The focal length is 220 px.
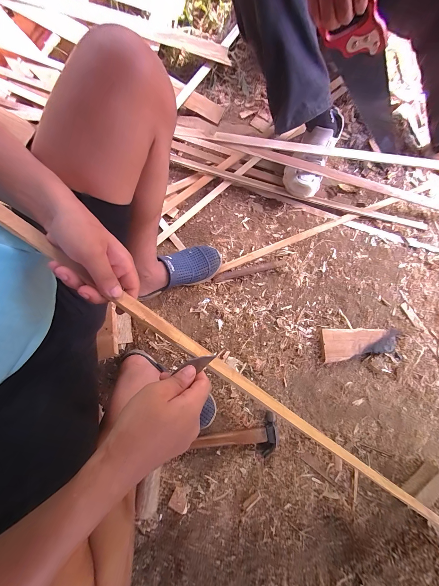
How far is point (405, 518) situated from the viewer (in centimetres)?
50.1

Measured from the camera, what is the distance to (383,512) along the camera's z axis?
19.84 inches

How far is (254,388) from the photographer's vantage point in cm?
31.3

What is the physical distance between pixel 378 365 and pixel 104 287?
0.668 meters

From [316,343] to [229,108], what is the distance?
80.1 centimetres

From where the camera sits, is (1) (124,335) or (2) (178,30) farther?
(2) (178,30)

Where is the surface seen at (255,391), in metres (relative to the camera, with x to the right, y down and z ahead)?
(0.051, 0.139, 0.311)

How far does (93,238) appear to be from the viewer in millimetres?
228

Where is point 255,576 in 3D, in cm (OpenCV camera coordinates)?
(8.1, 62.8, 48.5)

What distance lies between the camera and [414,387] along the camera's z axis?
1.867 ft

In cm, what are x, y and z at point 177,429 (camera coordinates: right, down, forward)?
(-3.9, 13.0, 20.8)

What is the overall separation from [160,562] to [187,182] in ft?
3.202

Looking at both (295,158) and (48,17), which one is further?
(48,17)

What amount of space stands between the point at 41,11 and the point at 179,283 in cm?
99.4

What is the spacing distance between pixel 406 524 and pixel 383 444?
0.529 ft

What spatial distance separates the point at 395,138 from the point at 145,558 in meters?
1.434

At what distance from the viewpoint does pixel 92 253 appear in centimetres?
22.2

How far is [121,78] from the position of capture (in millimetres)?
234

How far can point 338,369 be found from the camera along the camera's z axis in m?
0.581

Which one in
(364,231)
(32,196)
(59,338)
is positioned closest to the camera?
(32,196)

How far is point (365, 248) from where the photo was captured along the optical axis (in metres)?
0.652

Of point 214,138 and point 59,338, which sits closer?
point 59,338

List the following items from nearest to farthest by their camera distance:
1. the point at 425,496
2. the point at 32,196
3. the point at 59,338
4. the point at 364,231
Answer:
the point at 32,196
the point at 59,338
the point at 425,496
the point at 364,231
